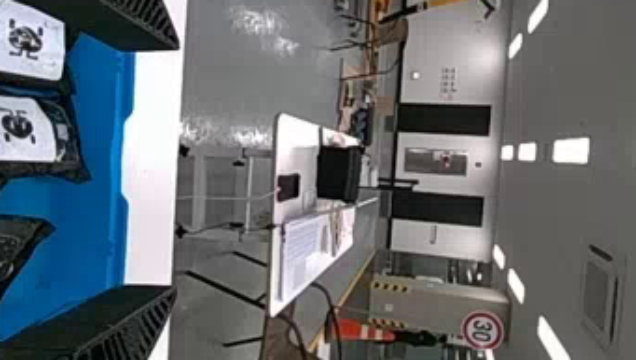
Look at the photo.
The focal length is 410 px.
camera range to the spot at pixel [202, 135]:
208.1 centimeters
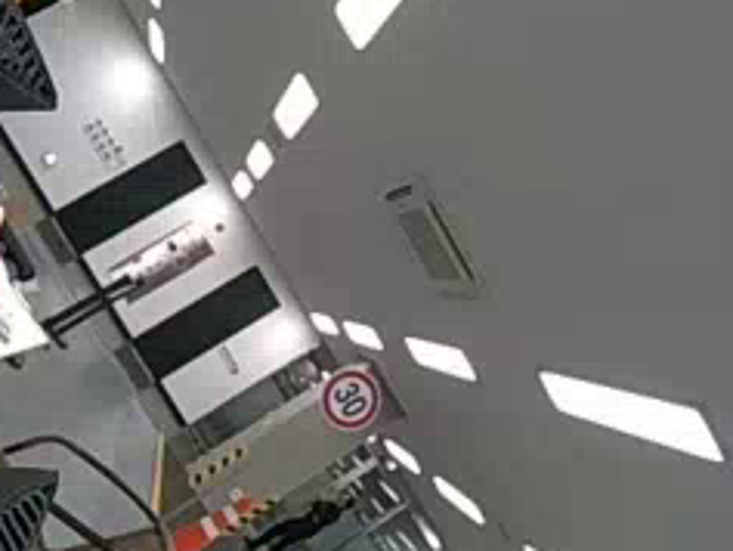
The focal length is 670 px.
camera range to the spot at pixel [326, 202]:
631.4 centimeters
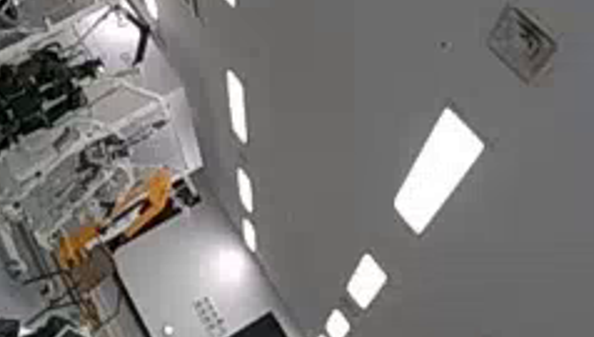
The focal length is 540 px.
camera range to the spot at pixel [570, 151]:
236.6 centimeters
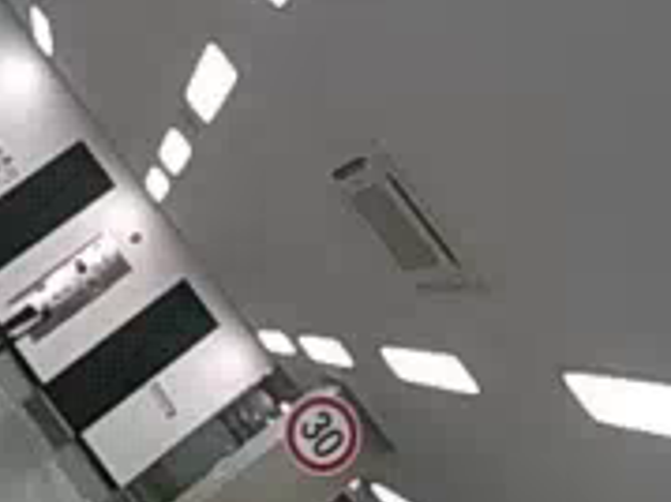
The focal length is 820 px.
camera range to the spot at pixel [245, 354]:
1015.4 centimeters
